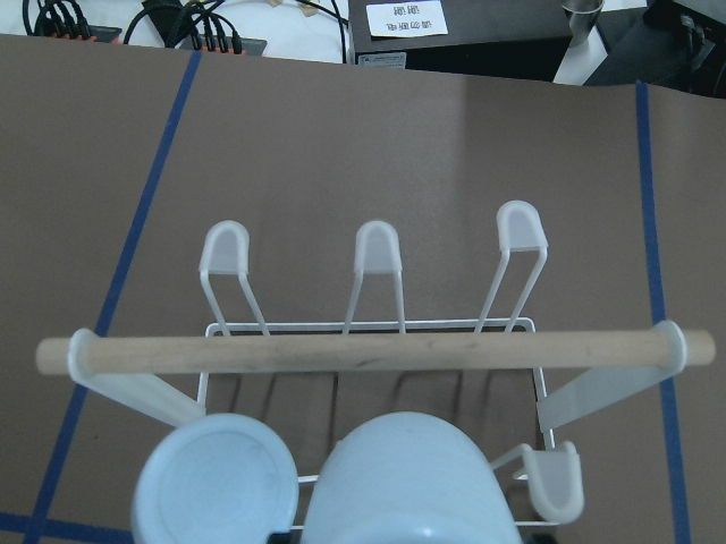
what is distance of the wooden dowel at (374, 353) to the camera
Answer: 190 millimeters
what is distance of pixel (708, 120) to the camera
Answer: 448 millimeters
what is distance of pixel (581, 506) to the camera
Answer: 186 millimeters
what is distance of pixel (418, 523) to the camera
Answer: 137 millimeters
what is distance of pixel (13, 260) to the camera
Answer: 398 millimeters
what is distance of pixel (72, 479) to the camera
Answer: 336 millimeters
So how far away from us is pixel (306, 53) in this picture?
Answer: 612 millimeters
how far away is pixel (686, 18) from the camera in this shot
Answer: 563 millimeters
